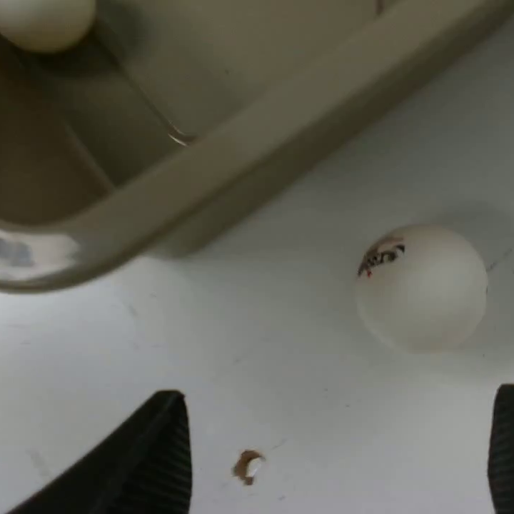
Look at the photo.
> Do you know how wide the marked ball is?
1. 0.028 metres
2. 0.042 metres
2. 0.042 metres
